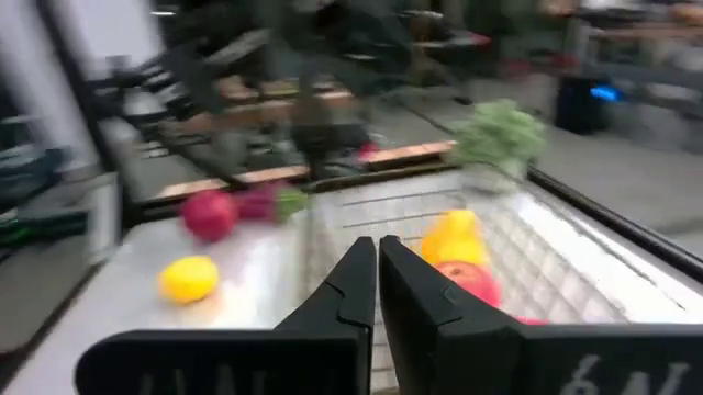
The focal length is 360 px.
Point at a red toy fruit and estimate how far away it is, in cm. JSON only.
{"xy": [209, 210], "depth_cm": 53.3}
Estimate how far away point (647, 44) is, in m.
2.890
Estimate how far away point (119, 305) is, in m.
0.452
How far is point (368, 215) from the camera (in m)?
0.582
